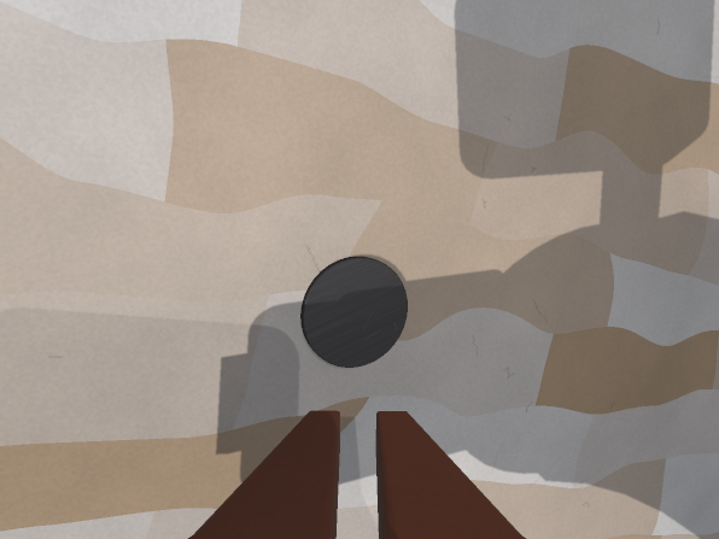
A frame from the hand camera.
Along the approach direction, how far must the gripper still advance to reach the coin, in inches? Roughly 1.0 inches.
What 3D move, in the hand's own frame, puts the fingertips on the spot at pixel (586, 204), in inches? Head 2.3 inches right, 1.0 inches up and 2.2 inches forward.
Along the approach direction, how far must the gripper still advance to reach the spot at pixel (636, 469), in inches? 2.1 inches more.
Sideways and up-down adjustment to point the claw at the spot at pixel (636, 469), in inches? 3.3 inches right and 2.3 inches down, then it's aligned.
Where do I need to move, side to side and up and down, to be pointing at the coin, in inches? Go 0.0 inches left and 0.4 inches up.
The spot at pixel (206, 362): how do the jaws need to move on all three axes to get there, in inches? That's 1.2 inches left, 0.1 inches up and 0.6 inches forward.
